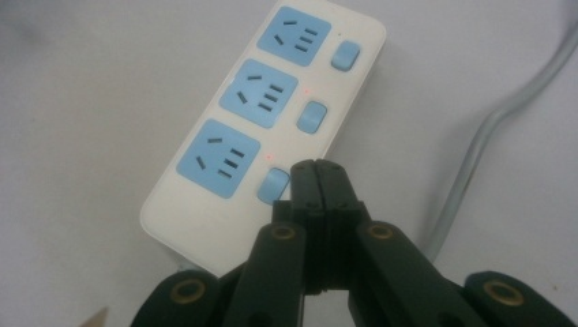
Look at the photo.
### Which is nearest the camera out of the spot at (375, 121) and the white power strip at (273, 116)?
The white power strip at (273, 116) sits closer.

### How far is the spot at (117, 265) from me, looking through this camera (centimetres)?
It's roughly 17 centimetres from the lens.

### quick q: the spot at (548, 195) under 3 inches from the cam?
No.

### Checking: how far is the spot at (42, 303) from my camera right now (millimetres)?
It's about 165 millimetres away.

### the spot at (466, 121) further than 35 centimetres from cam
No.

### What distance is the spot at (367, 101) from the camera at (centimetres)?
Close to 19 centimetres.

